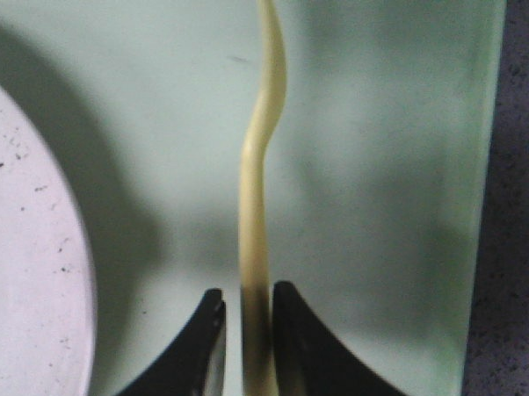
[request] Along the approach direction, how far must the gripper still advance to reach the plate at pixel column 30, row 280? A rough figure will do.
[reply] 4 cm
[request] Side offset from my fingertips to the plate at pixel column 30, row 280? A rough figure will do.
[reply] left 8 cm
